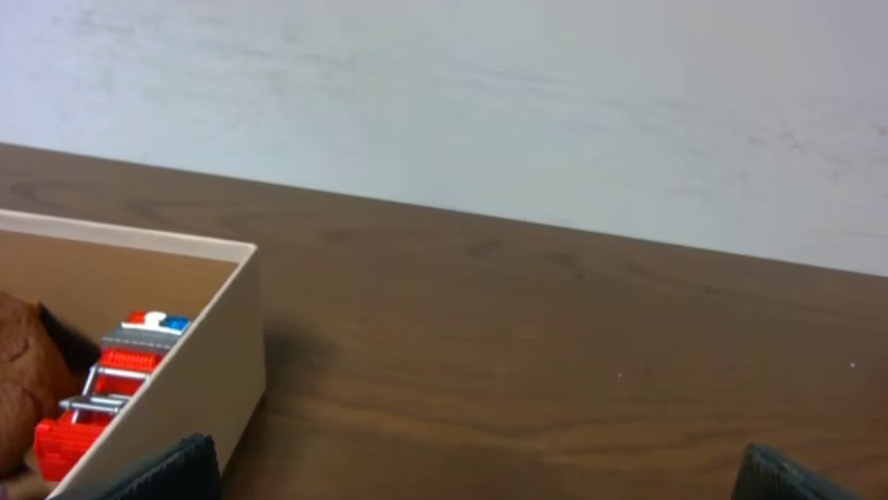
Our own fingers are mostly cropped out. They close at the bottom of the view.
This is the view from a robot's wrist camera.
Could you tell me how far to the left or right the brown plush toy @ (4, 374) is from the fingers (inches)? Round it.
left 8 in
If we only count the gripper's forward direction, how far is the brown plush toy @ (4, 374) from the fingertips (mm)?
121 mm
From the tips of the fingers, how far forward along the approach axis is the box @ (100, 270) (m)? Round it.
0.19 m
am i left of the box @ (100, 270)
no
